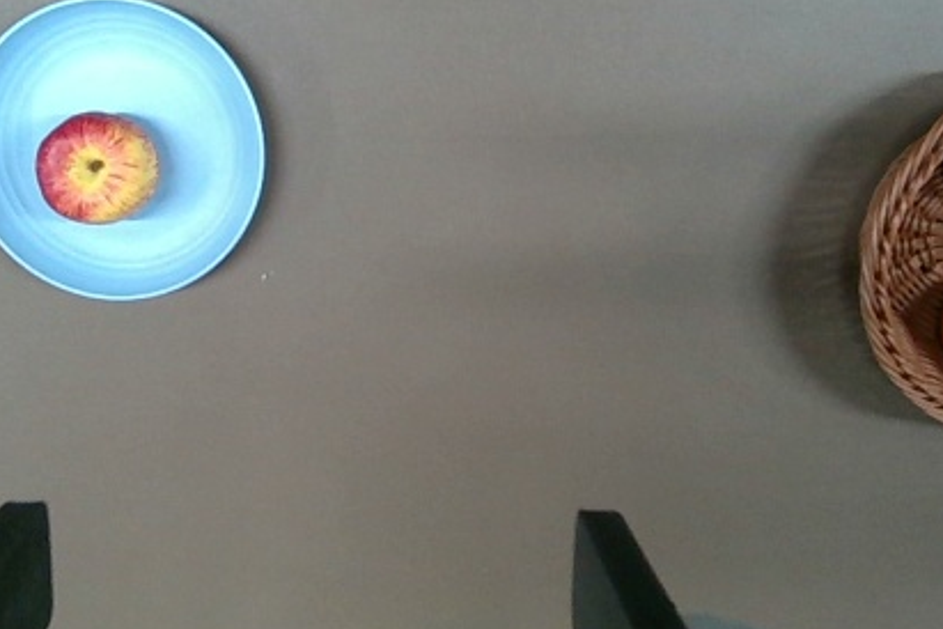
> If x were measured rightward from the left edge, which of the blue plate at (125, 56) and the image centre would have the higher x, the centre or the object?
The centre
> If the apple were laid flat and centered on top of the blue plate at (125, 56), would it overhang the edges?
No
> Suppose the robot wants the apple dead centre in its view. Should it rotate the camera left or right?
Left
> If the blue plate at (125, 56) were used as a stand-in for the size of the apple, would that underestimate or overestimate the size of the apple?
Overestimate
